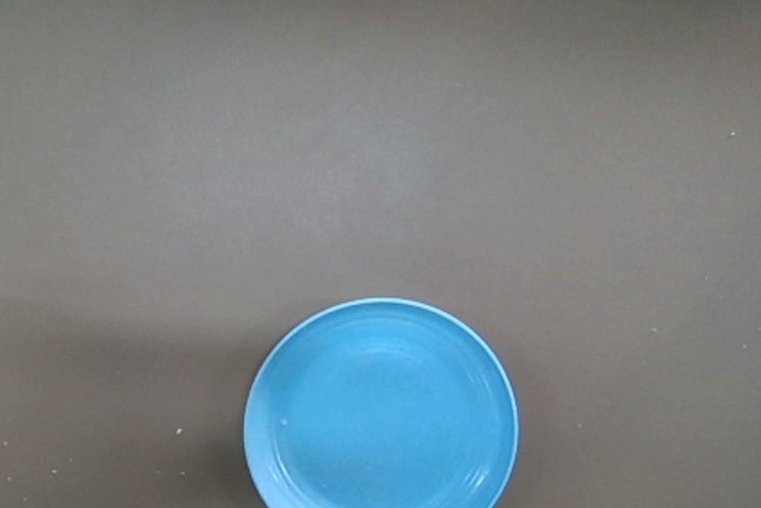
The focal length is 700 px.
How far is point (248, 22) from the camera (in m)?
0.49
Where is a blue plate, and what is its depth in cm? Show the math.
Pixel: (381, 420)
Edge pixels: (244, 430), (517, 430)
Apparent span = 517 - 244 = 273 px
Real span ~ 19.8 cm
Distance = focal length * real span / apparent span = 700 * 19.8 / 273 = 50.8 cm
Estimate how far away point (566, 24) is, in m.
0.49
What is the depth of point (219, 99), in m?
0.50
